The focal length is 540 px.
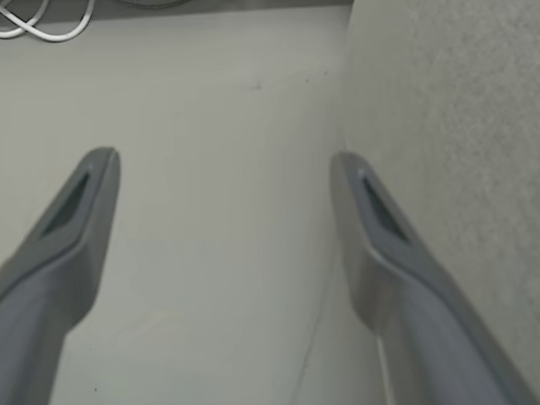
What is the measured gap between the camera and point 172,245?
0.456 m

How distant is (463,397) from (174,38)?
60.2cm

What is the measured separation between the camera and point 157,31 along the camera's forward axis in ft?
2.035

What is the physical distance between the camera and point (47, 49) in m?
0.599

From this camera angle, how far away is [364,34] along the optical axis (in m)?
0.297

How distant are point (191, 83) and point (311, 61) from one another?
0.137 metres

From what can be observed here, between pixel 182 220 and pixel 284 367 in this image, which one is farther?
pixel 182 220

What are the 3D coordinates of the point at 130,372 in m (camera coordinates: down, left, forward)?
(0.122, 0.101, 0.396)

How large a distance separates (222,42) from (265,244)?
0.897 ft

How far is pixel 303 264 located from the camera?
45.0 centimetres

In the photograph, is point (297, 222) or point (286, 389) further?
point (297, 222)

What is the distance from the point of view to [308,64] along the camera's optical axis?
59.0cm

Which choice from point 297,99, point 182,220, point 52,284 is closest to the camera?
point 52,284

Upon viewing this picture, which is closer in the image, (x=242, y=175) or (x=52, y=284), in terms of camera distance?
(x=52, y=284)

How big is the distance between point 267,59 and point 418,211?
0.418 m

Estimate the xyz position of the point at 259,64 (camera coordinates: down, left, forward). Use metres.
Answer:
(-0.155, 0.013, 0.588)

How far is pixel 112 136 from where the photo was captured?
0.523m

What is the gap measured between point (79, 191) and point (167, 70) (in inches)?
20.22

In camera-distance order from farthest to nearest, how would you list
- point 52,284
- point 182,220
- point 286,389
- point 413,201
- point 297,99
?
point 297,99 → point 182,220 → point 286,389 → point 413,201 → point 52,284

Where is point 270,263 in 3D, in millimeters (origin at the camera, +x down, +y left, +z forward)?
(49, 1, 449)

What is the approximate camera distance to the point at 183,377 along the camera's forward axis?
0.396 metres

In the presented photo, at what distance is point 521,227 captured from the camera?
14.7cm

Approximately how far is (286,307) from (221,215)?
99 mm
